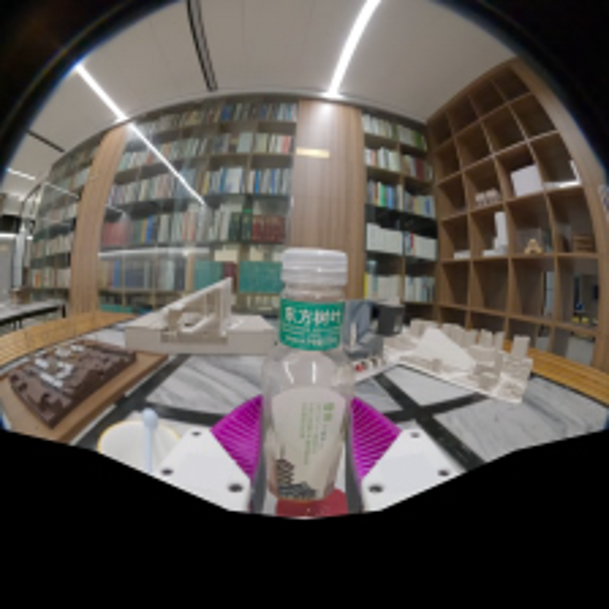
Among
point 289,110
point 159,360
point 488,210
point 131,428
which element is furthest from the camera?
point 289,110

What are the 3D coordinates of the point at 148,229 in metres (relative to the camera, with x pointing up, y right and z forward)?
(0.781, -1.654, 2.014)

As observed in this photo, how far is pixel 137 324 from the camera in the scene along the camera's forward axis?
0.665 metres

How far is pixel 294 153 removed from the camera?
82.84 inches

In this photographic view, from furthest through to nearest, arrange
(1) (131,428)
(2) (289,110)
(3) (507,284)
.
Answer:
(2) (289,110) > (3) (507,284) > (1) (131,428)

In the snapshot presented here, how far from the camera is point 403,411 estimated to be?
1.402ft

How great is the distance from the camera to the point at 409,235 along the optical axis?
2349mm

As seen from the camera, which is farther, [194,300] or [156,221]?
[156,221]

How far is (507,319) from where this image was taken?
1398 millimetres

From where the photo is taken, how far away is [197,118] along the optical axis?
189.4 centimetres

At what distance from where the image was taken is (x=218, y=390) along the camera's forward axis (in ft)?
1.618

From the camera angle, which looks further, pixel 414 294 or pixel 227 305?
pixel 414 294

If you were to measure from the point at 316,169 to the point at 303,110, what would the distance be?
892mm

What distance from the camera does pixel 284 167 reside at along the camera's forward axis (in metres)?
2.228

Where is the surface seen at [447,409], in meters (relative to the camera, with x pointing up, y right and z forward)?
(-0.231, 0.312, 0.413)

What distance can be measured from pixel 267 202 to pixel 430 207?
186.1 cm

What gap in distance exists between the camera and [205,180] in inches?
79.89

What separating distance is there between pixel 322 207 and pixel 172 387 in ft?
6.984

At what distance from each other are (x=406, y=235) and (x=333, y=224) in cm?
83.6

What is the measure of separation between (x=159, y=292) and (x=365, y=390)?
2.391m

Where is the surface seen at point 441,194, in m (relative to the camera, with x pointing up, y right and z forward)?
(1.320, 1.651, 2.290)

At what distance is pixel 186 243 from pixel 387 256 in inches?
87.85
